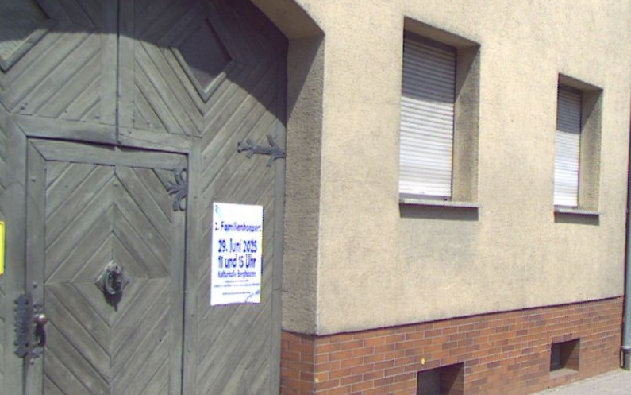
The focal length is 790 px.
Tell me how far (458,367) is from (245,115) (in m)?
2.85

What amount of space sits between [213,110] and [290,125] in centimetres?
67

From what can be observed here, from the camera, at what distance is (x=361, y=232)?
5289 mm

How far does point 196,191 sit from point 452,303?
2.50 metres

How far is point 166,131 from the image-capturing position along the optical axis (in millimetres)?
4414

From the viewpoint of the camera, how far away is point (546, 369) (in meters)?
7.36

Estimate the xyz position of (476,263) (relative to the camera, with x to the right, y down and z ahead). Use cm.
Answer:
(131, 52, 640)

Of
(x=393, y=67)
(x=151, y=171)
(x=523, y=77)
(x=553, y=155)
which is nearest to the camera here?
(x=151, y=171)

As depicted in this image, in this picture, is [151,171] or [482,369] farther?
[482,369]

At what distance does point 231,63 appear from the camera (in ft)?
15.7

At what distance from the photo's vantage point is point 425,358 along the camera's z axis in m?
5.85

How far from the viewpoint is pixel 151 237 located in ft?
14.2

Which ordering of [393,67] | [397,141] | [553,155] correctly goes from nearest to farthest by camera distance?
[393,67], [397,141], [553,155]

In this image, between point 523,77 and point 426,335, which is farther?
point 523,77

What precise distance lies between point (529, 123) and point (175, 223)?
3822 millimetres

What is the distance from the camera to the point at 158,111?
14.4ft

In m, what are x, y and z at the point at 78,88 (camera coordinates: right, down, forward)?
(-1.19, -0.52, 3.98)

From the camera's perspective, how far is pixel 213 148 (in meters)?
4.67

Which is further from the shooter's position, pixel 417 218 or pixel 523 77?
pixel 523 77

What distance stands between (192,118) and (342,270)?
1376 millimetres

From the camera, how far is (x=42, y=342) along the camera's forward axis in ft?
12.5

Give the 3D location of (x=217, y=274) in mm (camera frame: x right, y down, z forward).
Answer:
(-595, 451, 4754)

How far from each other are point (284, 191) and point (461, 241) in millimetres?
1765
